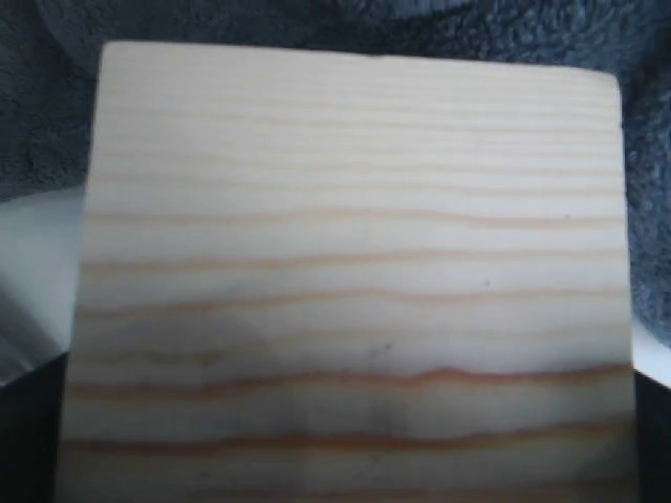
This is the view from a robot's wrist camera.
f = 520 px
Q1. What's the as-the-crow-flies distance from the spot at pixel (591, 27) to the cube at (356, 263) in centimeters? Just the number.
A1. 8.1

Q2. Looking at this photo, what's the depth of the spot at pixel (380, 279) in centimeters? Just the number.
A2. 6.5

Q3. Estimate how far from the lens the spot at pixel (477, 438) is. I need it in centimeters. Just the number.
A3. 6.3

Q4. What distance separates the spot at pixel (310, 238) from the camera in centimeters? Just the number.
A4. 6.5

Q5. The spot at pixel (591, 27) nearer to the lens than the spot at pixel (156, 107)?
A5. no

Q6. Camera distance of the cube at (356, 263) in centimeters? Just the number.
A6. 6.5

